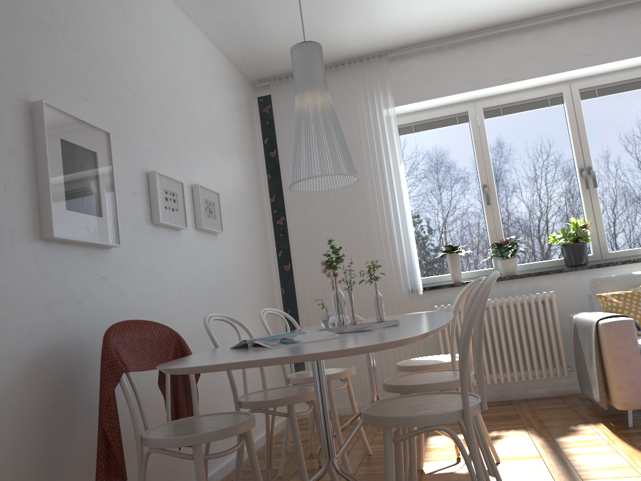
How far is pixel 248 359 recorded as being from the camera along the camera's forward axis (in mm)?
1340

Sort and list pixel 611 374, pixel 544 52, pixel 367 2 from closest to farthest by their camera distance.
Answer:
pixel 611 374 → pixel 367 2 → pixel 544 52

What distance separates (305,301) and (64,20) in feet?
9.17

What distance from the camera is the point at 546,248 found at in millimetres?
4505

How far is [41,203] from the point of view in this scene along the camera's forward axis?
6.70ft

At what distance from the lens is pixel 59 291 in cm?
208

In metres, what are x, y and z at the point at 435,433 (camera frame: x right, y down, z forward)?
(0.73, 1.16, 3.51)

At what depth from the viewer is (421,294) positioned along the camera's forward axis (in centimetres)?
437

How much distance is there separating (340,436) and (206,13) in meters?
2.81

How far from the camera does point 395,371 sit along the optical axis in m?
4.40

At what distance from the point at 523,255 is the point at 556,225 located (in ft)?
1.19

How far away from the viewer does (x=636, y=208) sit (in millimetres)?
4374

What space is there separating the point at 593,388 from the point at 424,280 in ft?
5.31

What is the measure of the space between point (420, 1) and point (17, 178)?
3.02 metres

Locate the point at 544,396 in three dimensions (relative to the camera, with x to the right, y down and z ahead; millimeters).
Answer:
(1687, 1101, 4172)

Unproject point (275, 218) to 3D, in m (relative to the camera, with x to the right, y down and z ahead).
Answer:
(-0.39, -0.27, 4.79)

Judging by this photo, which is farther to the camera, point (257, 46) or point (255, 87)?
point (255, 87)

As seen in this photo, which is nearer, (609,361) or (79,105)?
(79,105)

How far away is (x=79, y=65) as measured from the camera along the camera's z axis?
2419 mm

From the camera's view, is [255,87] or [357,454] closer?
[357,454]

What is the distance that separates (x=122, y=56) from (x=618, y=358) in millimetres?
3088

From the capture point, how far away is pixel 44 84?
2177 millimetres

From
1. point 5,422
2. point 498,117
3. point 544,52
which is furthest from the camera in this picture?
point 498,117
